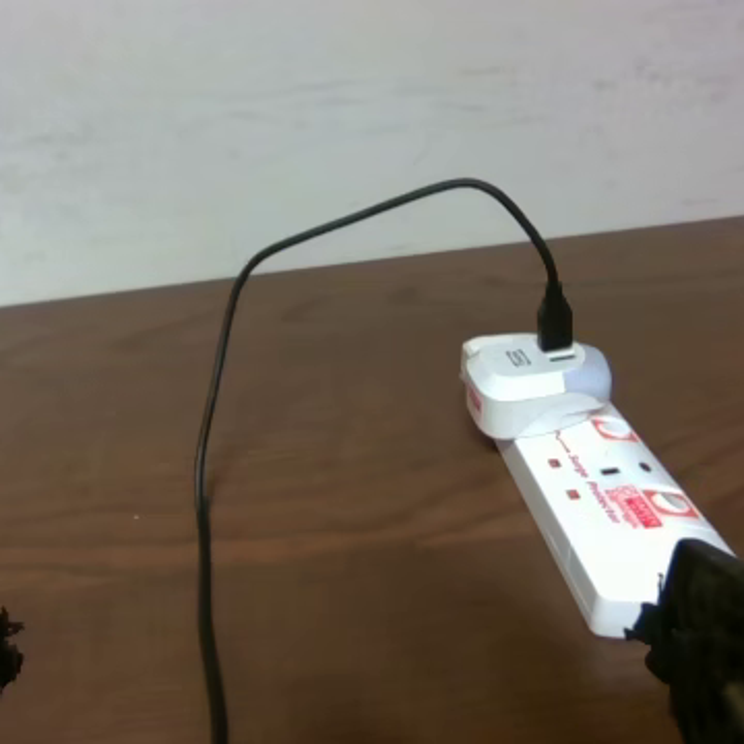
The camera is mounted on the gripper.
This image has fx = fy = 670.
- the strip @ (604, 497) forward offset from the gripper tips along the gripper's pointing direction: 18.4 cm
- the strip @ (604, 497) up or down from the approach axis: down
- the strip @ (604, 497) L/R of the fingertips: right
